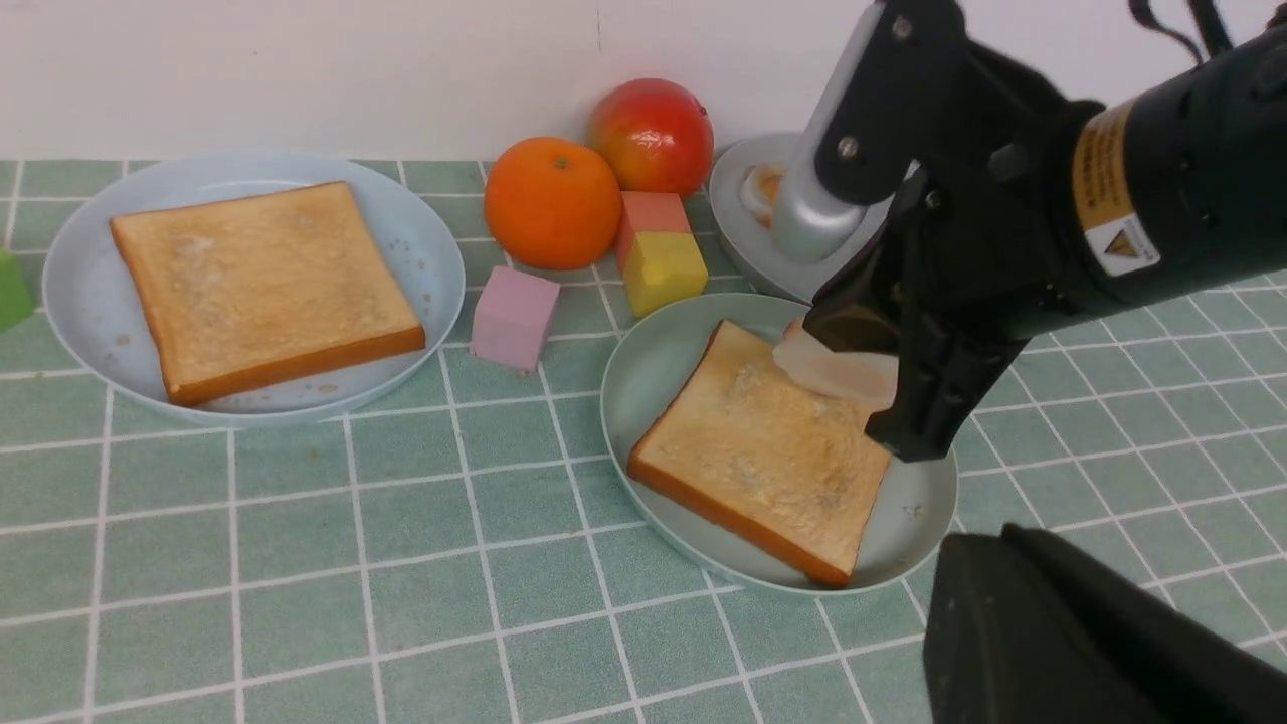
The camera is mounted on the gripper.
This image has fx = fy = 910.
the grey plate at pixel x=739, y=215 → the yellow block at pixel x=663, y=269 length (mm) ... 119
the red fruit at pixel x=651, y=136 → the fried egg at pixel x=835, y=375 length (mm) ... 186
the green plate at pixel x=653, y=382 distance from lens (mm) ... 473
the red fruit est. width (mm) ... 76
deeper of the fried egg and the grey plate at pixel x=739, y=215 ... grey plate
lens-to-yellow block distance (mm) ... 487
